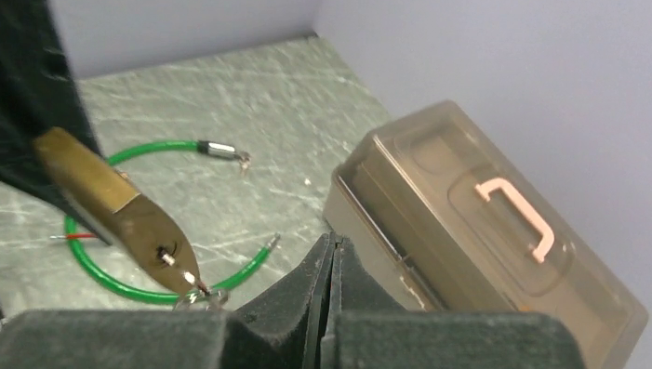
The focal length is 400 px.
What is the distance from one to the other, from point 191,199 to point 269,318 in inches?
22.83

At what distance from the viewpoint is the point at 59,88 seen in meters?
0.14

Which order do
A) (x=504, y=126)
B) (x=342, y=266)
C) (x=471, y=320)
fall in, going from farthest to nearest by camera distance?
1. (x=504, y=126)
2. (x=342, y=266)
3. (x=471, y=320)

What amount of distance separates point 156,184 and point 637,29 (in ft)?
2.28

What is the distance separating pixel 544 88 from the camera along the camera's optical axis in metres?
0.61

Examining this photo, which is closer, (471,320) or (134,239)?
(471,320)

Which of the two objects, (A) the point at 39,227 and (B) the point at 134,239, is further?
(A) the point at 39,227

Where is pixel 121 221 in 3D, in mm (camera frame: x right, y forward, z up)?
(-56, 114, -10)

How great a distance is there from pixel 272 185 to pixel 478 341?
0.66 metres

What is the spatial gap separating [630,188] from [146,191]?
27.89 inches

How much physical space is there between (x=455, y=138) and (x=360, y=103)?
0.34m

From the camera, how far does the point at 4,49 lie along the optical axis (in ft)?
0.40

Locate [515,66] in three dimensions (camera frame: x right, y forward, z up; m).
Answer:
(0.306, 0.631, 0.190)

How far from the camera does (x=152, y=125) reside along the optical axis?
2.205 feet

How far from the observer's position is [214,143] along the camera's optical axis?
26.32 inches

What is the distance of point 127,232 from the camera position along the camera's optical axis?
118 millimetres

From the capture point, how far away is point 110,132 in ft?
2.11

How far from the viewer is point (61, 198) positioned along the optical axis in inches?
6.21

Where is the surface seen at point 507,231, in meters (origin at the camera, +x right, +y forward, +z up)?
(0.228, 0.492, -0.060)

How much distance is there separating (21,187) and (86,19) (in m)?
0.61

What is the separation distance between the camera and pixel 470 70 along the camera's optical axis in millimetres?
696

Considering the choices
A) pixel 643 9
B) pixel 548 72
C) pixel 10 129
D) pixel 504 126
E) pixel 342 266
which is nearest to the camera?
pixel 342 266

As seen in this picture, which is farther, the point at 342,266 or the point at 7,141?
the point at 7,141
